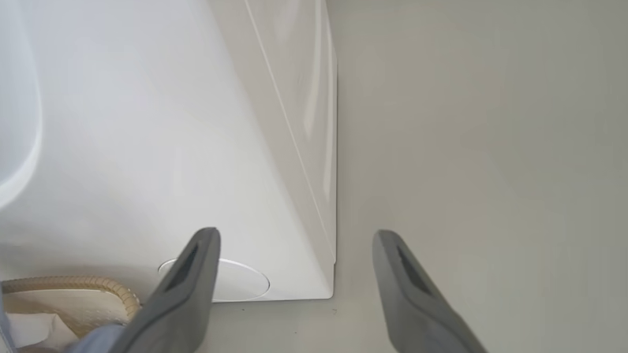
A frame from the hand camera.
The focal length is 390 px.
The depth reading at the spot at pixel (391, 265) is 9 centimeters.
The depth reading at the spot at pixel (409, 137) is 53 centimeters.
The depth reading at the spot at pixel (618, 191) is 42 centimeters.
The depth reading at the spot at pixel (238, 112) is 20 centimeters.
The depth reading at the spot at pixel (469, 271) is 40 centimeters.
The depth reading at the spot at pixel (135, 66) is 18 centimeters.
